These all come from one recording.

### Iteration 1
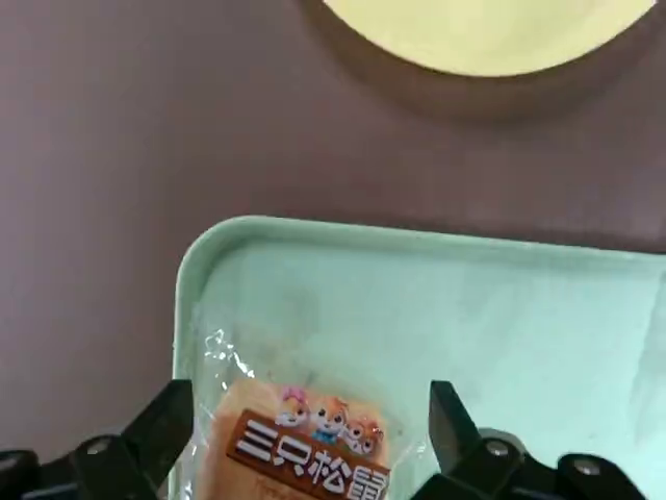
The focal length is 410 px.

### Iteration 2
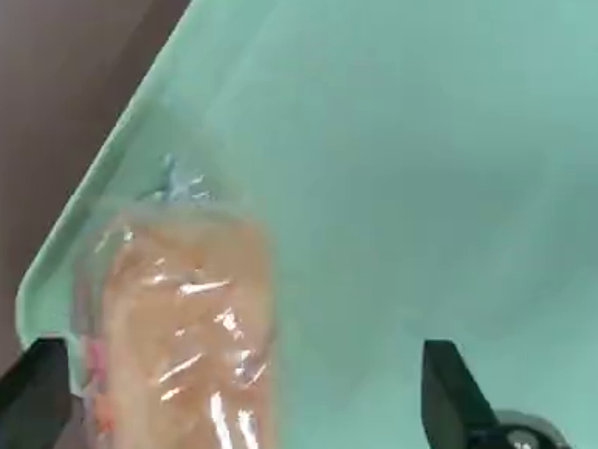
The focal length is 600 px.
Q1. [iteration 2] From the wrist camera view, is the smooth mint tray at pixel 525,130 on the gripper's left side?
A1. no

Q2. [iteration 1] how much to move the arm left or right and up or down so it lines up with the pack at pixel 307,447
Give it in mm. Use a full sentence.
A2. The sideways and vertical offset from the gripper's axis to the pack at pixel 307,447 is 1 millimeter to the left and 17 millimeters down.

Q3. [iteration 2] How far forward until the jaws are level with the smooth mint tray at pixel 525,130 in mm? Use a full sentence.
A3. Counting only the direction the gripper points, the smooth mint tray at pixel 525,130 is ahead of the jaw tips by 98 millimeters.

